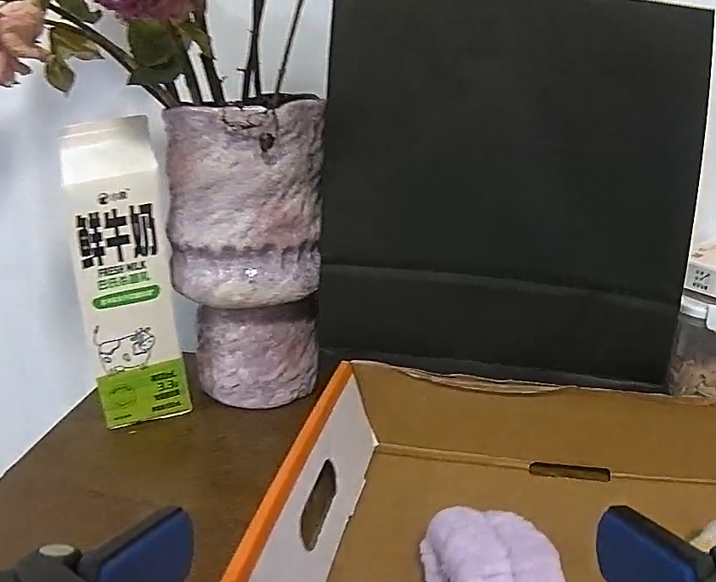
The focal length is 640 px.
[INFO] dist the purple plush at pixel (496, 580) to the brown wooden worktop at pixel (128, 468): 27.9 cm
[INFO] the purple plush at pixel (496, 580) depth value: 26.6 cm
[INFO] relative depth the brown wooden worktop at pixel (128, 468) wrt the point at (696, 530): 7.4 cm
